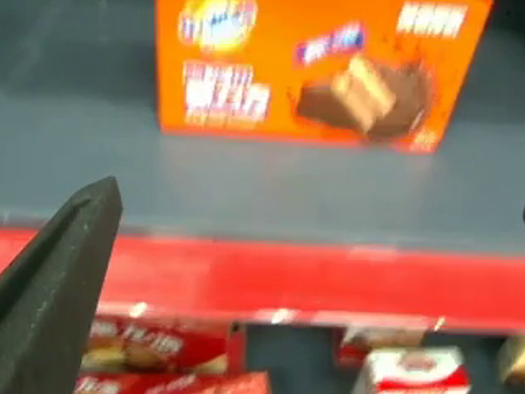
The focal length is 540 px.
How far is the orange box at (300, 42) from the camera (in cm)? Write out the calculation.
True size: about 17.5 cm
Endpoints: (157, 31), (472, 57)
Size in the image = sqrt((472 - 157)^2 + (57 - 31)^2) = 316 px
Distance from the camera = focal length * true size / size in the image = 540 * 17.5 / 316 = 29.9 cm
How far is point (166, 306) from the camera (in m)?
0.28
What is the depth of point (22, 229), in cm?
26.7
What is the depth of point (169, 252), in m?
0.27
